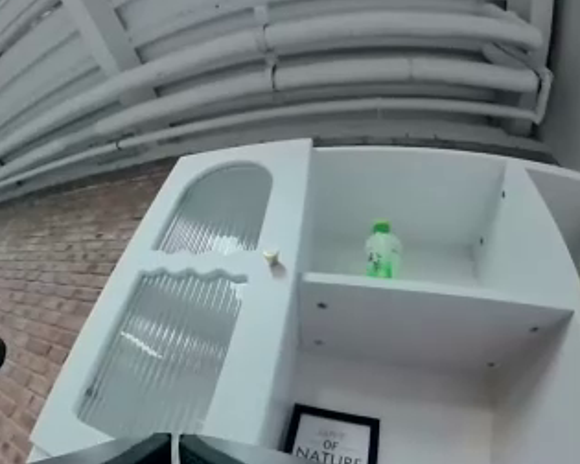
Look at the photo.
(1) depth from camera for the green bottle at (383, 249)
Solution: roughly 499 millimeters
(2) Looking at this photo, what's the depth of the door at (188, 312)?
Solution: roughly 337 millimeters
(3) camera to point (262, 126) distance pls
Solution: roughly 1279 millimeters
